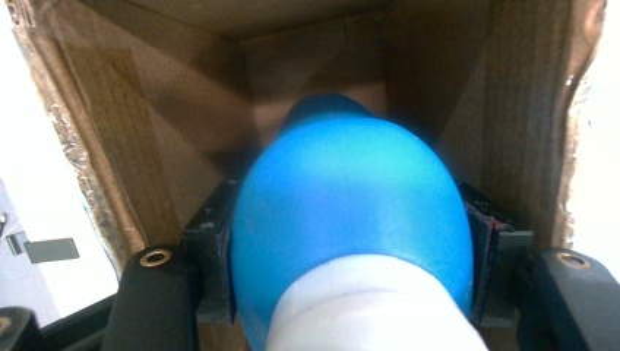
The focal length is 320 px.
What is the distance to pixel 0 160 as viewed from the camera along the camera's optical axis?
10.39 inches

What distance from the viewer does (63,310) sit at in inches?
12.30

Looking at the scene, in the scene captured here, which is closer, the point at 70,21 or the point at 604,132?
the point at 70,21

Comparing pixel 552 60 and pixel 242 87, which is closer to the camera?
pixel 552 60

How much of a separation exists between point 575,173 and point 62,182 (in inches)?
13.24

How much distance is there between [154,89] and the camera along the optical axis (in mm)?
100

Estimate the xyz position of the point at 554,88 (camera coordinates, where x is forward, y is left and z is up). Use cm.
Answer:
(6.5, -5.1, 1.8)

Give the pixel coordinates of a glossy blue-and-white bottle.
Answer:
[351,242]

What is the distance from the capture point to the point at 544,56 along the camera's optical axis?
67 millimetres

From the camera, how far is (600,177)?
24.3 cm

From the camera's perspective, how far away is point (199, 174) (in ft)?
0.412

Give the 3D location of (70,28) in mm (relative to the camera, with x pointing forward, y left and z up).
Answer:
(68, 52, 32)

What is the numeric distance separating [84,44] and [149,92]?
26 millimetres

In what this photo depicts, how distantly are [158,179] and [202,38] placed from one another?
0.088 m

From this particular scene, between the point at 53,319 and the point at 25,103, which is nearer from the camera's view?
the point at 25,103

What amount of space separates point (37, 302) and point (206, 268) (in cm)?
36.3

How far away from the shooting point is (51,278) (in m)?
0.301

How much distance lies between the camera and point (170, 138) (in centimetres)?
10.5
